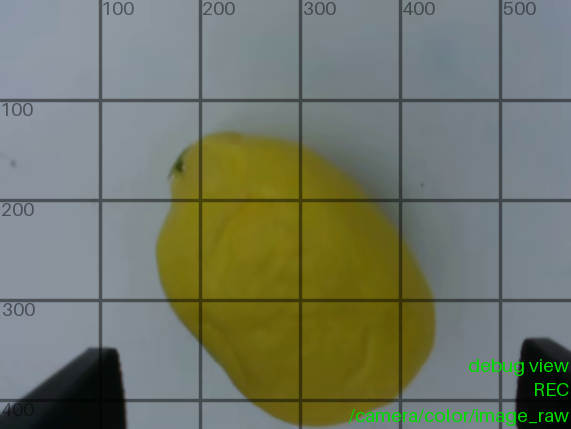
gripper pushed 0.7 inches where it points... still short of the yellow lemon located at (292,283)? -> Yep
